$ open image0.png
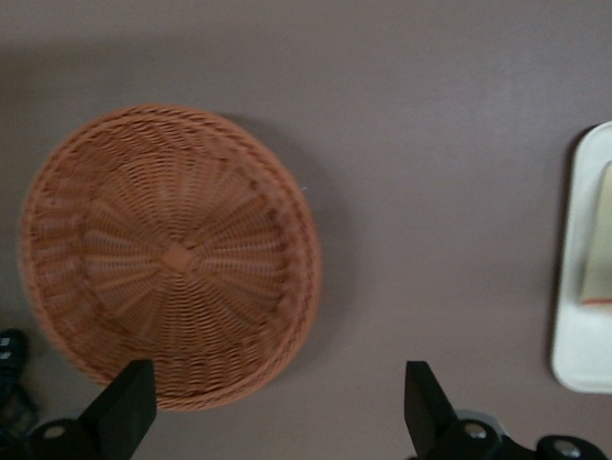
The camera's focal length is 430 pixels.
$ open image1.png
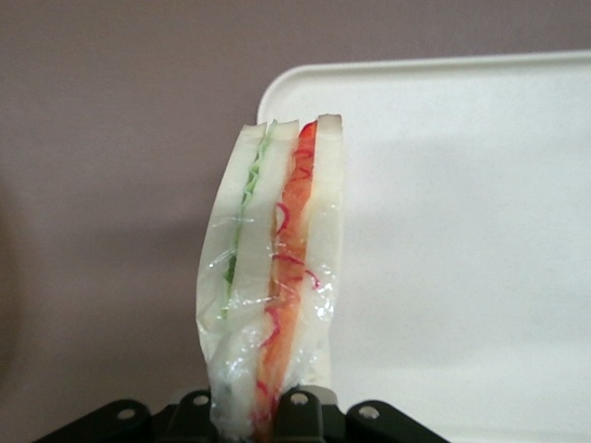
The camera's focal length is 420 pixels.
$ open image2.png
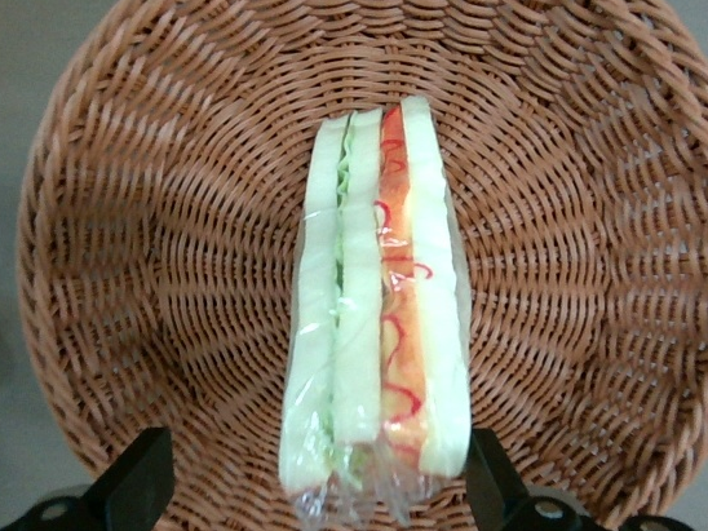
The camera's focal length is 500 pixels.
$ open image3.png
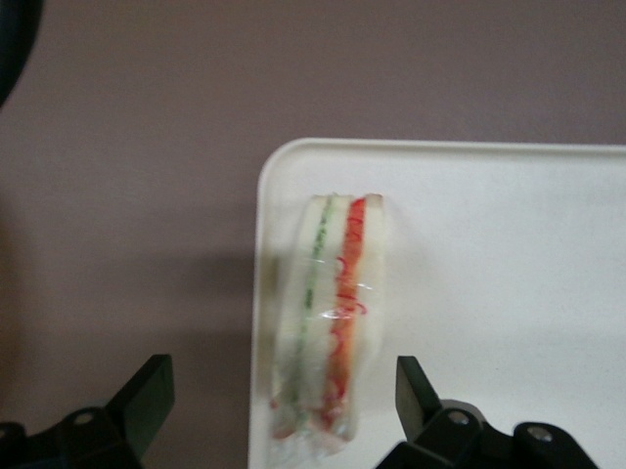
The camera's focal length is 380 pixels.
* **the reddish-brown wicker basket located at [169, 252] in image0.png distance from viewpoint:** 43.9cm
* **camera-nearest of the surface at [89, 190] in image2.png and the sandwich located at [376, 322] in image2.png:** The sandwich located at [376, 322] in image2.png
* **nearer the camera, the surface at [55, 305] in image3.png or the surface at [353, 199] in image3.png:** The surface at [353, 199] in image3.png
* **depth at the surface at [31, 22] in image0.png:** 43.0cm
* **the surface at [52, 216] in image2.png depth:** 20.6cm
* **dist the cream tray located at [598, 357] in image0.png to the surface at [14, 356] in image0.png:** 61.9cm
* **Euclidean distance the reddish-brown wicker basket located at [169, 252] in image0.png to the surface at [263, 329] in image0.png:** 12.4cm
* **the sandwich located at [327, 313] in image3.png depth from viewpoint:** 22.2cm
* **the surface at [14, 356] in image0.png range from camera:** 47.5cm
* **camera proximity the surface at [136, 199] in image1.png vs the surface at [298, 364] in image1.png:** The surface at [298, 364] in image1.png
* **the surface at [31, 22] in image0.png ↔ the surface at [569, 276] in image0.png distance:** 59.1cm
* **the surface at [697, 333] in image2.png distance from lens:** 19.1cm
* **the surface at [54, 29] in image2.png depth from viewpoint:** 25.1cm
